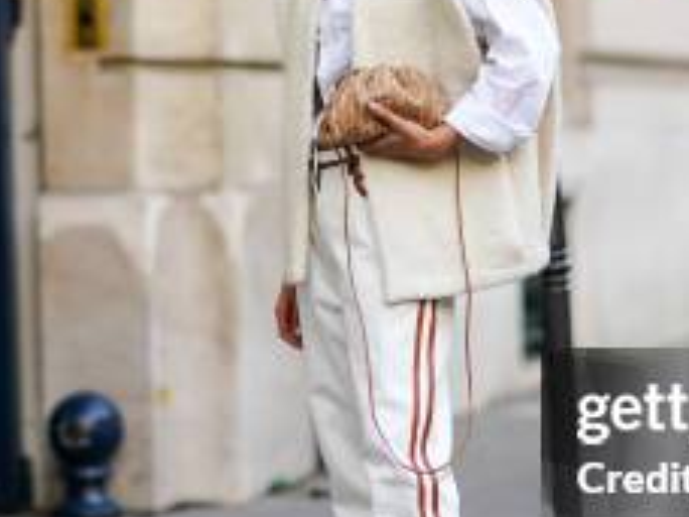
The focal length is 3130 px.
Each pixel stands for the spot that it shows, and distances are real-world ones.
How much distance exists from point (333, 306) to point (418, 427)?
0.98ft

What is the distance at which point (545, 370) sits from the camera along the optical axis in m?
7.45

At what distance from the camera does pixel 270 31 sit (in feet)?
34.8

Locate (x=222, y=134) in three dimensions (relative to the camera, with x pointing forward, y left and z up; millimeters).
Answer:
(10228, 400, 405)

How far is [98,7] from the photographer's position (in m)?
10.1

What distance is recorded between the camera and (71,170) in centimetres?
1008

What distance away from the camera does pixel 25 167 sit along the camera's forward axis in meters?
10.1

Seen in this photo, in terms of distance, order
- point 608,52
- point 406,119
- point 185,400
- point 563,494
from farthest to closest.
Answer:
point 608,52 > point 185,400 > point 563,494 > point 406,119

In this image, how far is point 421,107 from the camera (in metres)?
5.78

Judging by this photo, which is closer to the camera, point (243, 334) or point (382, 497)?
point (382, 497)

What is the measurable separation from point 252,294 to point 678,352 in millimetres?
1992

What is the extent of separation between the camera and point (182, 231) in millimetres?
10044

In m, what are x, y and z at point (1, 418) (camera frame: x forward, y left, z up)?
(9.97, 1.09, -0.51)

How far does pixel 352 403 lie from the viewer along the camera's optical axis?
5948 mm

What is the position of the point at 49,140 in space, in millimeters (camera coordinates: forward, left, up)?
(10116, 952, 381)

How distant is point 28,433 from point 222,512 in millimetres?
670

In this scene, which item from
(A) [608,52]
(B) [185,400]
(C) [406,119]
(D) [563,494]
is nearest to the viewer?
(C) [406,119]

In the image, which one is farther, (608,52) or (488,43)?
(608,52)

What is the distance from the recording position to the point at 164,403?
32.6ft

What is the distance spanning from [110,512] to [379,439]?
4050 mm

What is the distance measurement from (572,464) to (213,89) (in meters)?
3.09

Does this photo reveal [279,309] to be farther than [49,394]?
No

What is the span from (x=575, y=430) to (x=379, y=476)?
5.86 feet
